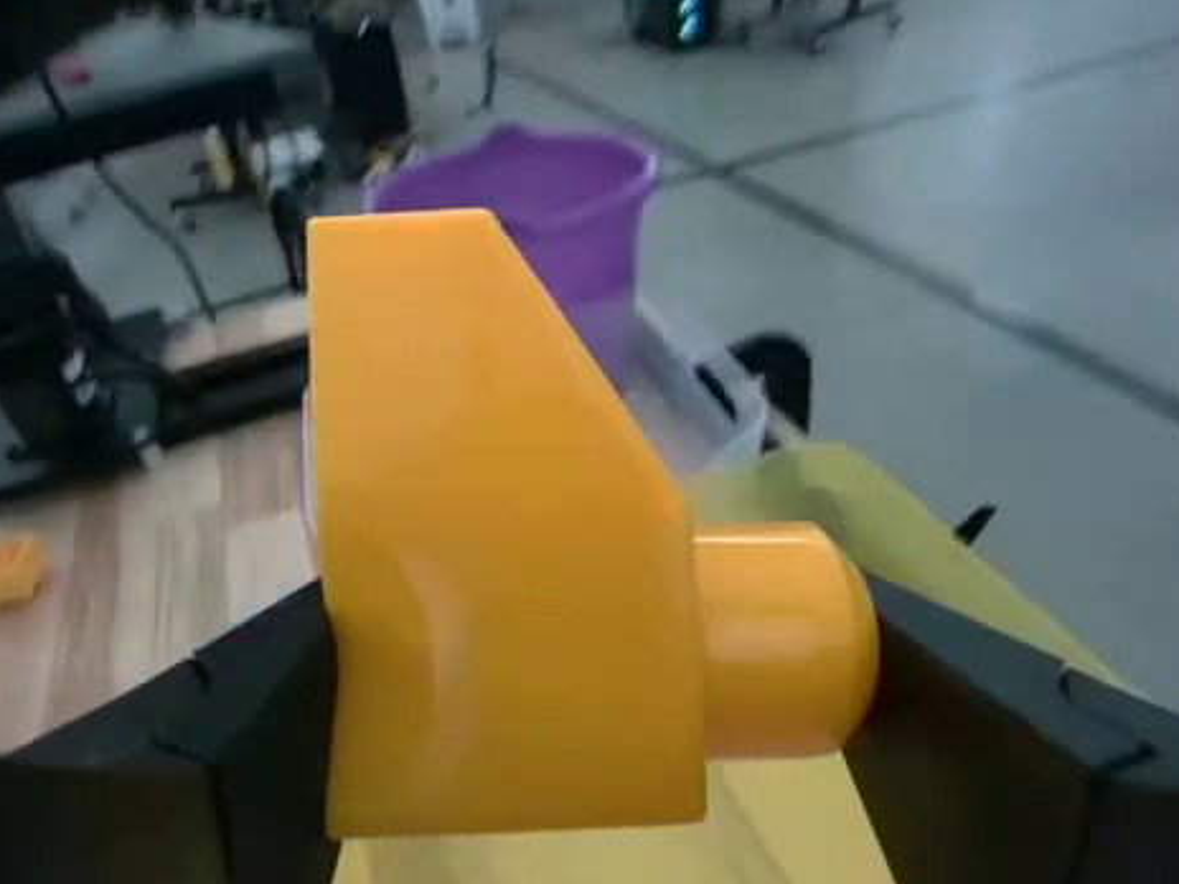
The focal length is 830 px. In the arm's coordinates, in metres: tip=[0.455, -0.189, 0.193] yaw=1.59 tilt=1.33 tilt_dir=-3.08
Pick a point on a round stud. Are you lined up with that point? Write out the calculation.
Round stud: pixel (788, 638)
Where the gripper would land if it went straight down: (602, 592)
Offset right in the image ≈ 0.019 m
Offset up in the image ≈ -0.020 m
Image right, in the arm's axes = (cos(yaw), sin(yaw)) = (cos(1.59), sin(1.59)) = (-0.019, 1.000)
Image up, in the arm's axes = (-sin(yaw), cos(yaw)) = (-1.000, -0.019)
Move = offset right * image right + offset up * image up = 0.019 * (-0.019, 1.000) + (-0.020) * (-1.000, -0.019) = (0.020, 0.019) m
Goal = tip + move = (0.455, -0.189) + (0.020, 0.019) = (0.475, -0.170) m
Length of the move = sqrt(0.020^2 + 0.019^2) = 0.028 m
Lined up (within 0.02 m)? 0.028 >= 0.02, so no
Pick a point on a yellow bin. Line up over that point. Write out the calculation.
Yellow bin: pixel (771, 837)
Where the gripper would land if it went straight down: (602, 592)
Offset right in the image ≈ 0.045 m
Offset up in the image ≈ 0.079 m, after correcting for the viewing angle (in raw pixels, the point is below the landing spot)
Image right, in the arm's axes = (cos(yaw), sin(yaw)) = (cos(1.59), sin(1.59)) = (-0.019, 1.000)
Image up, in the arm's axes = (-sin(yaw), cos(yaw)) = (-1.000, -0.019)
Move = offset right * image right + offset up * image up = 0.045 * (-0.019, 1.000) + 0.079 * (-1.000, -0.019) = (-0.080, 0.043) m
Goal = tip + move = (0.455, -0.189) + (-0.080, 0.043) = (0.375, -0.146) m
Length of the move = sqrt((-0.080)^2 + 0.043^2) = 0.091 m
Already lined up (within 0.02 m)? 0.091 >= 0.02, so no
